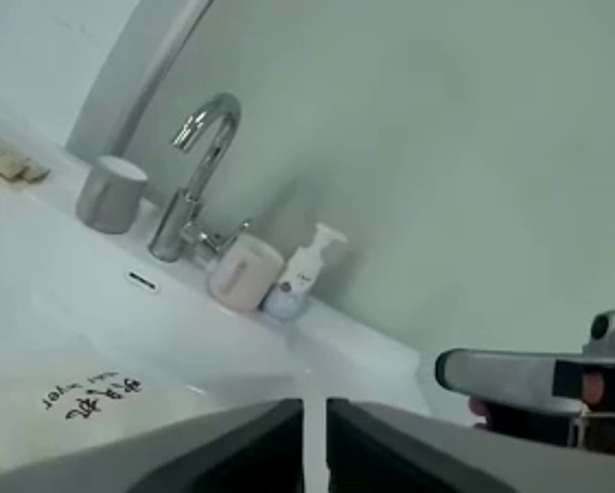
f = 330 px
Q: Report the depth value at the grey cup at 110,196. [metres] A rough figure will do.
A: roughly 0.42 metres
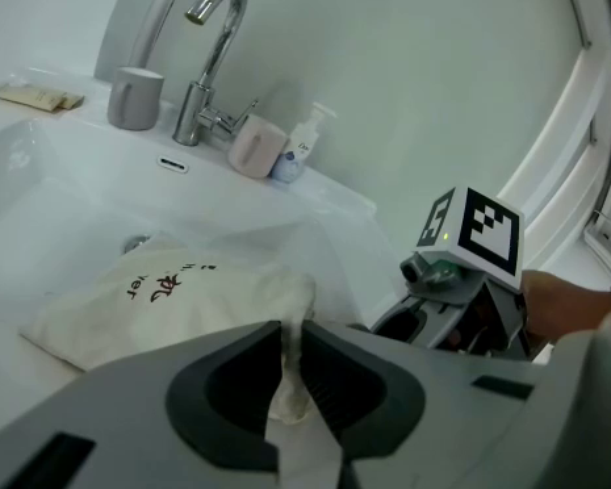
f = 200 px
Q: Report the depth value at the surface at 206,101. [metres] A rough figure will do.
A: roughly 0.26 metres
